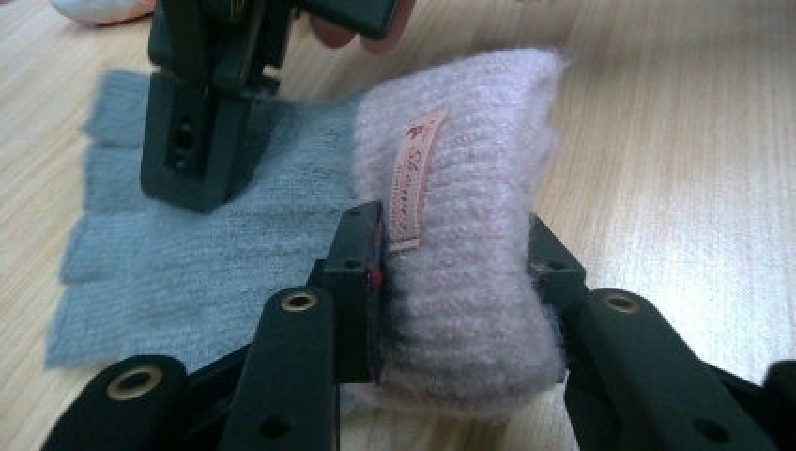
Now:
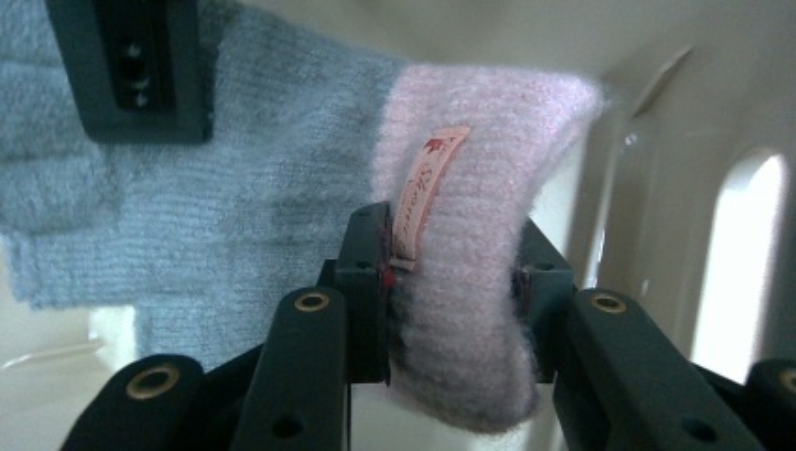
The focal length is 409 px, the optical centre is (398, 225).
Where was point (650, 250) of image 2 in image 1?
out of view
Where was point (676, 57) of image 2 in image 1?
out of view
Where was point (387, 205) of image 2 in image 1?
moved
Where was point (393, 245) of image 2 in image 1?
moved
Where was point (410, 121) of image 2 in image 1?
moved
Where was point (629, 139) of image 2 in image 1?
out of view
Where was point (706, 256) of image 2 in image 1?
out of view
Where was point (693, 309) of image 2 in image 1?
out of view
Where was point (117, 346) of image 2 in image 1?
out of view
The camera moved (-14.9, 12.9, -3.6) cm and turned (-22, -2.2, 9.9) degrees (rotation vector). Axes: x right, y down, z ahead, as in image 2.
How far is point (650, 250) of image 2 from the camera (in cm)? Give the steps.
Match in image 1: out of view, so can't triangulate
Estimated depth ≈ 15.0 cm
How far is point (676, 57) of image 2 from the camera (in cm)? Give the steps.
Match in image 1: out of view, so can't triangulate
Estimated depth ≈ 15.6 cm
